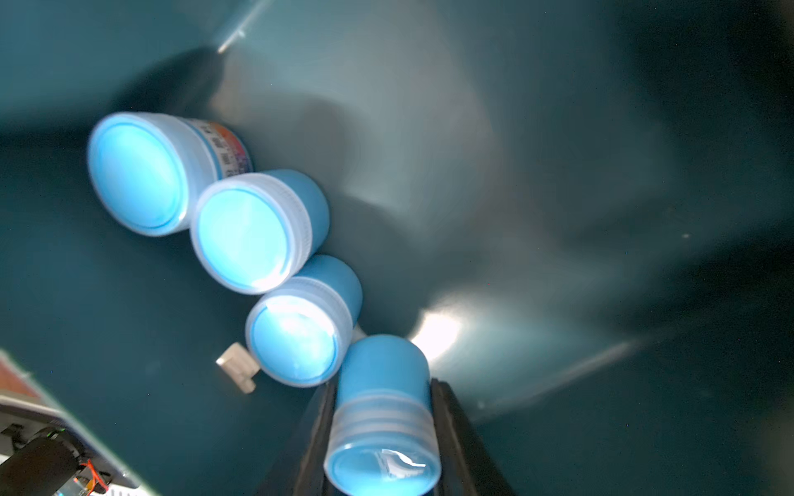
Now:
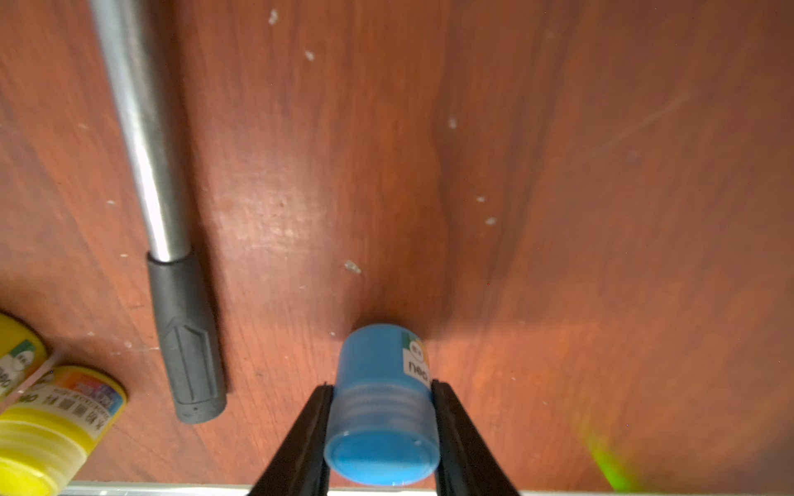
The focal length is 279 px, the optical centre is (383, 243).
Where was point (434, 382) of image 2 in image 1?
on the gripper
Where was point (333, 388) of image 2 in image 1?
on the gripper
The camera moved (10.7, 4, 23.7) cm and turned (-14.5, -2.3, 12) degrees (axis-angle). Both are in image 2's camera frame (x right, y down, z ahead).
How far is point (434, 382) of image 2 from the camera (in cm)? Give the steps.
In image 1: it moves with the camera, so can't triangulate
Depth ~ 9.2 cm
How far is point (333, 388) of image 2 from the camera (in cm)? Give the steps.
In image 1: it moves with the camera, so can't triangulate
Depth ~ 9.0 cm
